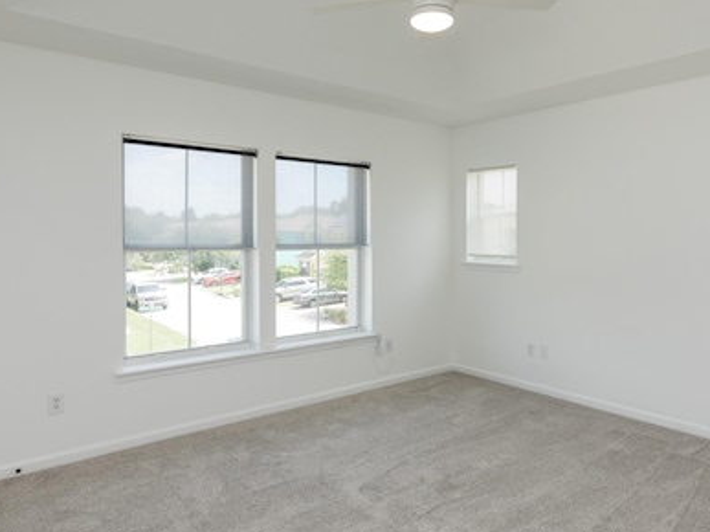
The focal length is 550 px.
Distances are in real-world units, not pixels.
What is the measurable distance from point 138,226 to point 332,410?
2000 millimetres

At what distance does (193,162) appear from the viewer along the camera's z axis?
4101 millimetres

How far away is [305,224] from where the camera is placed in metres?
4.68

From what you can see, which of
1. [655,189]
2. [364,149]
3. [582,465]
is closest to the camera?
[582,465]

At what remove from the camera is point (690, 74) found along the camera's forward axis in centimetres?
348

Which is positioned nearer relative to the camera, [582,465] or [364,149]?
[582,465]

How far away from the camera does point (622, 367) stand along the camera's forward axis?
13.5 ft

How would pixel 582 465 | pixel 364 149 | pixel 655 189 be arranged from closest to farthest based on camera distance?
1. pixel 582 465
2. pixel 655 189
3. pixel 364 149

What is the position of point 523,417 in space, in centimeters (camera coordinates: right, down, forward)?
(130, 116, 413)

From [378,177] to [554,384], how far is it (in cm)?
240

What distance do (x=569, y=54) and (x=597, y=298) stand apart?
191 cm

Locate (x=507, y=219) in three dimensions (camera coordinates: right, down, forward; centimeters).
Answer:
(146, -45, 507)

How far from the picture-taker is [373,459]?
3.49 meters

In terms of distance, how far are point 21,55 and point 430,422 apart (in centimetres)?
353

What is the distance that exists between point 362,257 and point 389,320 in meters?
0.64

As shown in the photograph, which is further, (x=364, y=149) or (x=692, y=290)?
(x=364, y=149)

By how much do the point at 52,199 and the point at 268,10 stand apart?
1787 millimetres

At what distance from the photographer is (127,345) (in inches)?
156

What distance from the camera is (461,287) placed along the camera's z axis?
550 centimetres

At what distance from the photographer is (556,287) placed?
4568 mm

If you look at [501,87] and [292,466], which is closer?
[292,466]

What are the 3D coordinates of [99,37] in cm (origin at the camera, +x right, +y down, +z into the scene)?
(-143, -130, 326)

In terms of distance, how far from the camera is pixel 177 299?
413 centimetres
